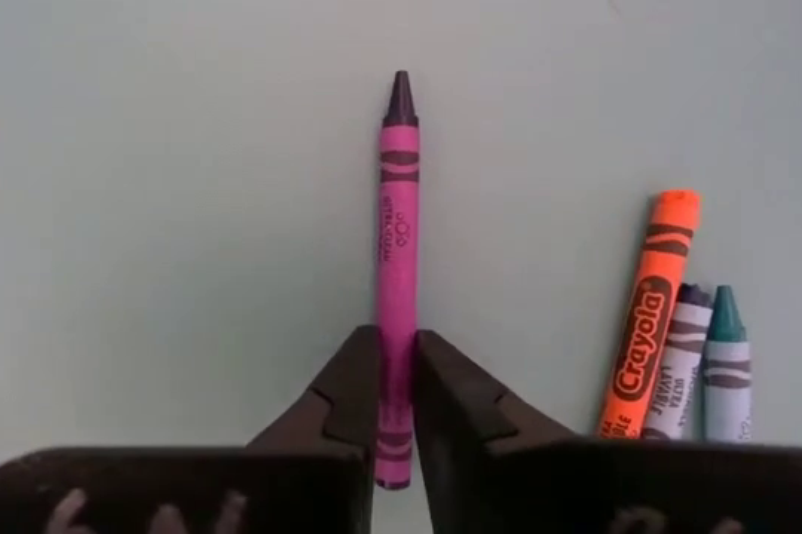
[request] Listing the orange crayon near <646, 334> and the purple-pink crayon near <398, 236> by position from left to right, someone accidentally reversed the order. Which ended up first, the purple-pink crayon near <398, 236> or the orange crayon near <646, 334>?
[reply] the orange crayon
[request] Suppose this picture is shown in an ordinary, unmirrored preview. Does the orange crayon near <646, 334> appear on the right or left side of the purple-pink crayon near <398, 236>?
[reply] right
